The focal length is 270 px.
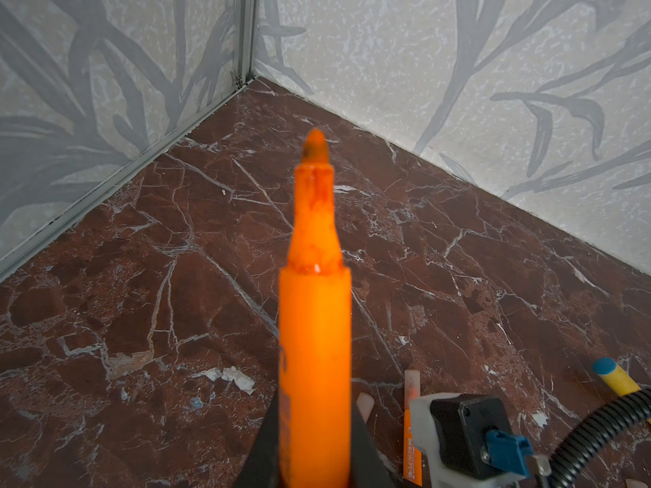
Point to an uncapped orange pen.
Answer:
(315, 330)

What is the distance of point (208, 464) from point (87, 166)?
1.142 ft

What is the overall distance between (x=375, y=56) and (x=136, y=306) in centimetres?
51.5

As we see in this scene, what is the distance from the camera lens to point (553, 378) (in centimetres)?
35.6

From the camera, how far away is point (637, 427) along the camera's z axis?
0.36 meters

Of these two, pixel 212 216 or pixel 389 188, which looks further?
pixel 389 188

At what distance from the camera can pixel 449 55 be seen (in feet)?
1.51

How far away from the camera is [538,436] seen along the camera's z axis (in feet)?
1.01

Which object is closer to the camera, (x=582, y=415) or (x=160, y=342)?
(x=160, y=342)

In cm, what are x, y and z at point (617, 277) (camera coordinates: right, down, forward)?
(53.6, 5.8, 52.7)

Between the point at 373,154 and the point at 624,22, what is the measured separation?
36.0 cm

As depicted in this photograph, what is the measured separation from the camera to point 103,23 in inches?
11.26

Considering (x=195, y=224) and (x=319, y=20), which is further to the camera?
(x=319, y=20)

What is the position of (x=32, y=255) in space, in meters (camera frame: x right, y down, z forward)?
(-0.276, 0.011, 0.247)

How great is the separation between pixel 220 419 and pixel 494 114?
0.59 metres

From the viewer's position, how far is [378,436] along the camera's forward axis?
7.3 centimetres

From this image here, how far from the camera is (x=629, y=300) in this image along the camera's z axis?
49.9 cm

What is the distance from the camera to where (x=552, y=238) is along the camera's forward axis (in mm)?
532
